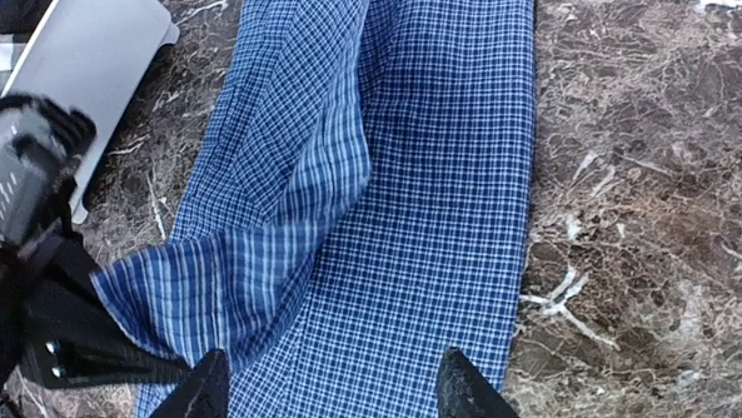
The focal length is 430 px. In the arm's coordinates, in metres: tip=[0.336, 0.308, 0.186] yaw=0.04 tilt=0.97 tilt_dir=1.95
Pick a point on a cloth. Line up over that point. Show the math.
Cloth: pixel (383, 70)
Spot straight below the gripper: (461, 348)
Offset right in the picture ~ -0.031 m
Offset up in the picture ~ 0.195 m
Picture right, in the arm's axes = (cos(yaw), sin(yaw)) = (cos(0.04), sin(0.04)) = (0.999, 0.040)
Picture up, in the arm's axes = (-sin(yaw), cos(yaw)) = (-0.040, 0.999)
Move = offset right * picture right + offset up * picture up = -0.031 * (0.999, 0.040) + 0.195 * (-0.040, 0.999) = (-0.039, 0.194) m
Target = tip + move = (0.336, 0.308) + (-0.039, 0.194) = (0.297, 0.502) m
Length of the move = sqrt((-0.039)**2 + 0.194**2) = 0.198 m
Lined up before the move (within 0.02 m)? 0.198 >= 0.02, so no
